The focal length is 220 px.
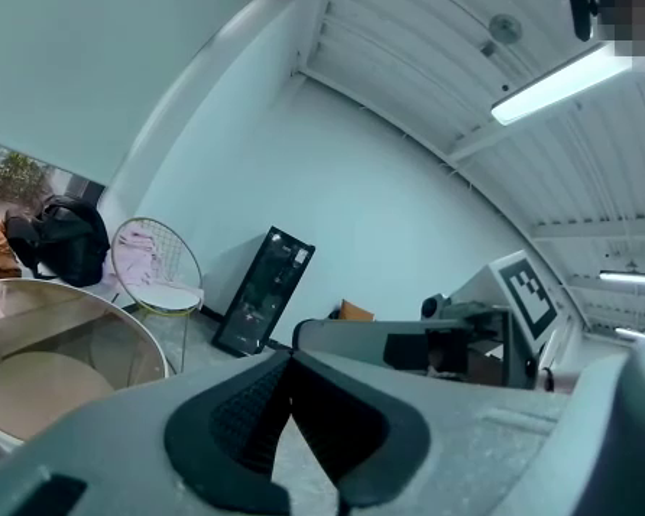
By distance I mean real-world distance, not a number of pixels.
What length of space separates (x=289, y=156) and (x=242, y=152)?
0.482m

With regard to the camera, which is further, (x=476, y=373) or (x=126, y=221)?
(x=126, y=221)

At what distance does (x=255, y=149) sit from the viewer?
194.8 centimetres

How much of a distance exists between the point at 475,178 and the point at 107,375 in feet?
12.370

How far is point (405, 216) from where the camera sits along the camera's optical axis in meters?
2.410

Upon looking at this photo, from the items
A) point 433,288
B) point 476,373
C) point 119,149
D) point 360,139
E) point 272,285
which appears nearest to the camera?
point 476,373

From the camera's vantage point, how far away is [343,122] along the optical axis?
219.0 centimetres

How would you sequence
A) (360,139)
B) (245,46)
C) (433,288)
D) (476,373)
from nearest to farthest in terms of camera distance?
(476,373) < (245,46) < (360,139) < (433,288)

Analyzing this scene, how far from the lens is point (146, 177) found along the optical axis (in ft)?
2.699

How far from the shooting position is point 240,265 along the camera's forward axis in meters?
1.970

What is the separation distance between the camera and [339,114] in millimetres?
2176

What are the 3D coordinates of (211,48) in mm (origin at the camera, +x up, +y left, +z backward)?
(1230, 602, -848)

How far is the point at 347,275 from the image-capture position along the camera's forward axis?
88.61 inches

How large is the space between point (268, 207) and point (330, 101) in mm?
1433

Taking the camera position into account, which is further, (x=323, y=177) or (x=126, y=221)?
(x=323, y=177)

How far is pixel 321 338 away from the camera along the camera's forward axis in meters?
0.125

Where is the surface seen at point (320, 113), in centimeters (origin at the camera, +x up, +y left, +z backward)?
(157.7, -1.5, -211.8)

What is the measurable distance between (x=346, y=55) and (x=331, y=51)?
0.163 m

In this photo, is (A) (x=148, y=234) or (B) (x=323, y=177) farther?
(B) (x=323, y=177)

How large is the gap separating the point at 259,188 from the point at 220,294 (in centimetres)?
109.2

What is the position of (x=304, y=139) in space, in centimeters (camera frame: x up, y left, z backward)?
(123.0, 16.3, -208.0)

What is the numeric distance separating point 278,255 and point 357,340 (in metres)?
1.604

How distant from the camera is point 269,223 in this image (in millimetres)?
2025
